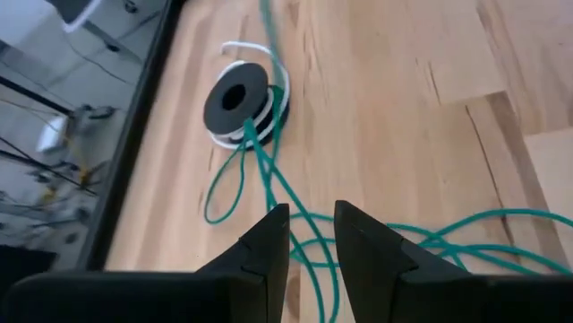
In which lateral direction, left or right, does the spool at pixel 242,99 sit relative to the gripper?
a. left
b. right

a

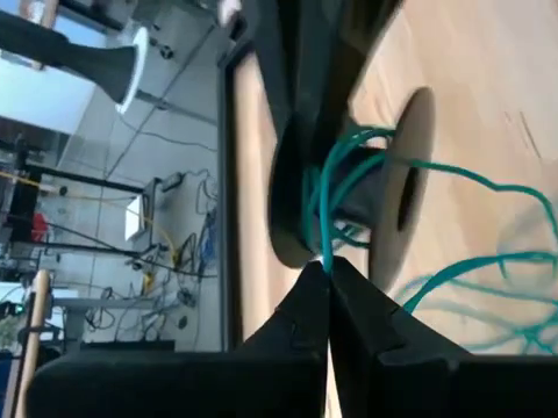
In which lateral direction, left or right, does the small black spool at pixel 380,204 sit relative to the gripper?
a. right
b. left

a

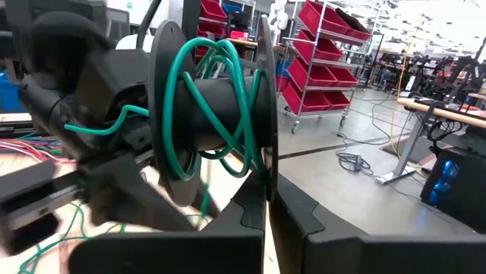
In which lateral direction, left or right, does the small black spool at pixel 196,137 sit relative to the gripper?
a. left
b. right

a

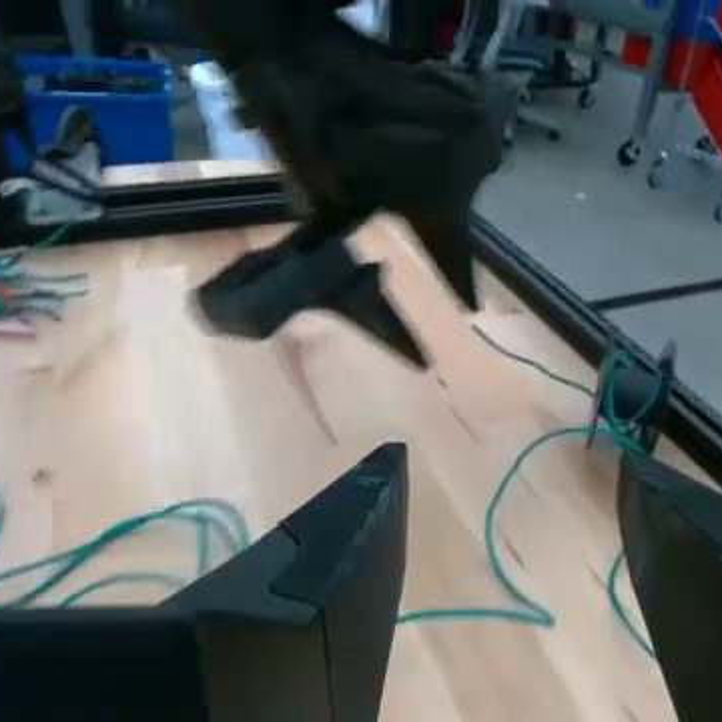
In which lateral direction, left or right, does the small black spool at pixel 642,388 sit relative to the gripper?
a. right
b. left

a

